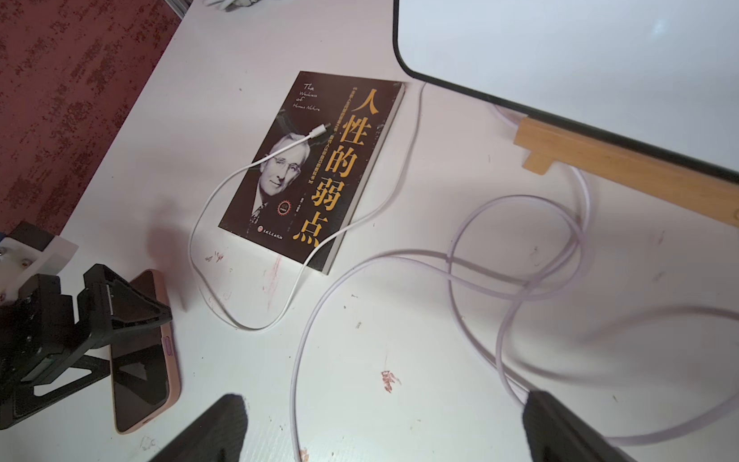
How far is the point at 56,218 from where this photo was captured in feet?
1.679

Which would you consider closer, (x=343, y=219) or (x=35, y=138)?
(x=343, y=219)

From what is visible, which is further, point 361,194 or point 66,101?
point 66,101

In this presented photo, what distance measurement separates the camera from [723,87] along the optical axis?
0.154m

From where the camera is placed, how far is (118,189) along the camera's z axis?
45.6cm

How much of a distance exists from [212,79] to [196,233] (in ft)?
0.792

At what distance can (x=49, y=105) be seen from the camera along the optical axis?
0.484 meters

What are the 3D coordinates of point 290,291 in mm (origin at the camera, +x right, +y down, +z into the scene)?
(-77, 56, 301)

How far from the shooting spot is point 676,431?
17.6cm

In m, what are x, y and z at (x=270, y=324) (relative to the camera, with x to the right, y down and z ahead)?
(-0.096, 0.085, 0.296)

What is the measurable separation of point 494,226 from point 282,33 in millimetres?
405

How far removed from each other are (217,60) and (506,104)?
1.491 ft

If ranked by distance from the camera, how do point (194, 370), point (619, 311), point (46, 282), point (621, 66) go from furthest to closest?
point (194, 370)
point (46, 282)
point (619, 311)
point (621, 66)

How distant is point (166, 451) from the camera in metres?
0.070

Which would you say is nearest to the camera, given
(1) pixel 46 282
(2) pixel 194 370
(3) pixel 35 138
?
(1) pixel 46 282

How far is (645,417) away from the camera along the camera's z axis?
0.601 ft

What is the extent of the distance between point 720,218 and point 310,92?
37.3 cm

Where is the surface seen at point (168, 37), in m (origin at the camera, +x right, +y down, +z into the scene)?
(-0.392, -0.352, 0.618)

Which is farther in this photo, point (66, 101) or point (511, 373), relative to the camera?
point (66, 101)

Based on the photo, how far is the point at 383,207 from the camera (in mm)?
299

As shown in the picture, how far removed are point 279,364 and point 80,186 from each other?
0.511 metres

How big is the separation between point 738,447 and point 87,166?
81.8cm

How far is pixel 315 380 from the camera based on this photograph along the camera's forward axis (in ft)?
0.862
